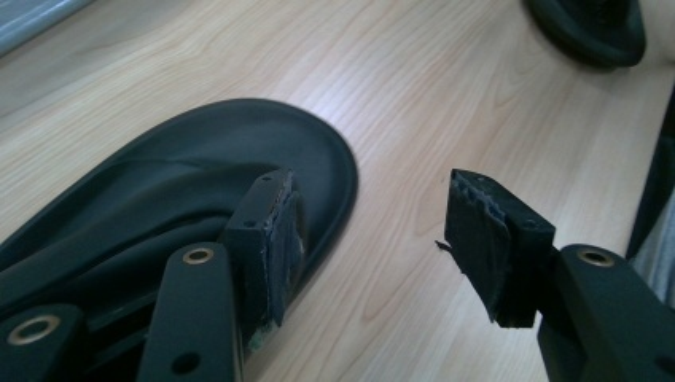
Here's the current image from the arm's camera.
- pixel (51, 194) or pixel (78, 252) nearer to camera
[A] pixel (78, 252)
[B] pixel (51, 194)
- A
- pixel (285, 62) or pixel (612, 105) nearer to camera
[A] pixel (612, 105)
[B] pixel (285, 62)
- B
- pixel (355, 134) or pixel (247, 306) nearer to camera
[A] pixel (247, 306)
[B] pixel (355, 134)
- A
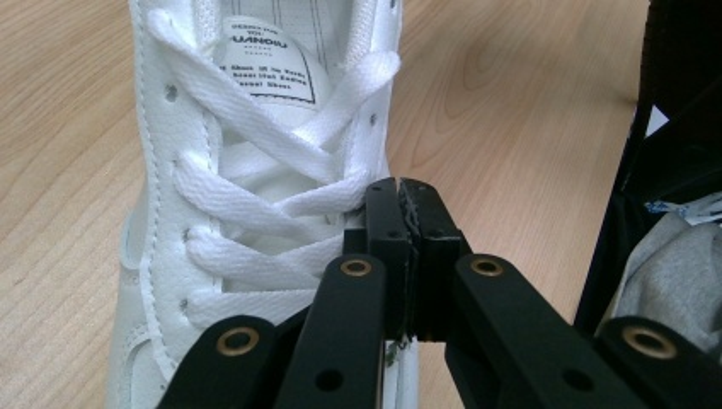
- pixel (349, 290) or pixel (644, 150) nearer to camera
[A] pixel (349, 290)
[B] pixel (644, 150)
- A
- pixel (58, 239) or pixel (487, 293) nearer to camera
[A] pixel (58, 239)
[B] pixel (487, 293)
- B
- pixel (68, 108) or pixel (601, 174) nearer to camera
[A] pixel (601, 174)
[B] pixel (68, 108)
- B
